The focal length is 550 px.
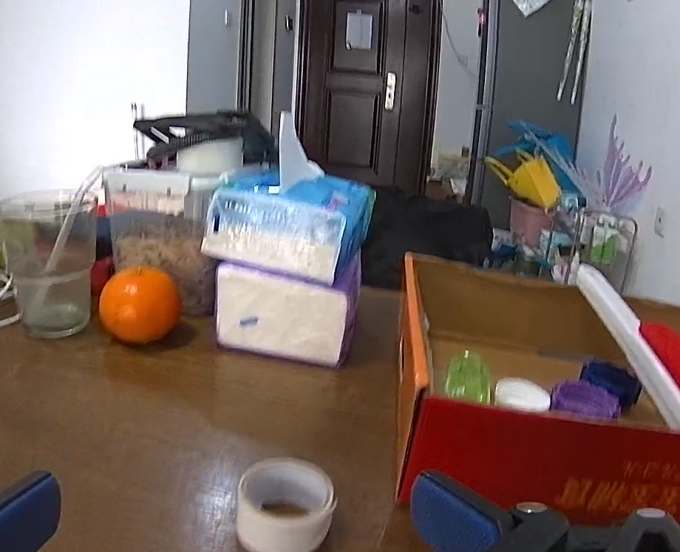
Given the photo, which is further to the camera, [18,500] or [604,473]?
[604,473]

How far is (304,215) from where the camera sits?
38.4 cm

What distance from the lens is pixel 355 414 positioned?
13.97 inches

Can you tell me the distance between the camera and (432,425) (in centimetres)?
25.3

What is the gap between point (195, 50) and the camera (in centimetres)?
258.8

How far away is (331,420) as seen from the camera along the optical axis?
34.6cm

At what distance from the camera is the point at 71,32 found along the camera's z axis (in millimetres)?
2476

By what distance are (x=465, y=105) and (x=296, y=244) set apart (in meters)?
4.397

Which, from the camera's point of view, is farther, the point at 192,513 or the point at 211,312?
the point at 211,312

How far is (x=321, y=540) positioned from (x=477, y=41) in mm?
4652

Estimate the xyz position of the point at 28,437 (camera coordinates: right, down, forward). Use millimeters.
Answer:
(-182, 94, 279)

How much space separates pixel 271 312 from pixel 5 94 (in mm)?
3073

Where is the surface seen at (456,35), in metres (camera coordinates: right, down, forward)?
(1.027, -1.994, 4.242)

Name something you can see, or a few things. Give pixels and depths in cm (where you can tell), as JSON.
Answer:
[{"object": "tape roll", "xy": [286, 518]}, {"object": "box", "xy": [602, 476], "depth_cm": 25.5}]

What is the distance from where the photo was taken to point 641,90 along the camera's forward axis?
188.9 cm

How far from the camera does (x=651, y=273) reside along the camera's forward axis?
1.705 meters

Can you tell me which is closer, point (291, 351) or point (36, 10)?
point (291, 351)

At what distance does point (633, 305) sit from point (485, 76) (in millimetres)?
2625
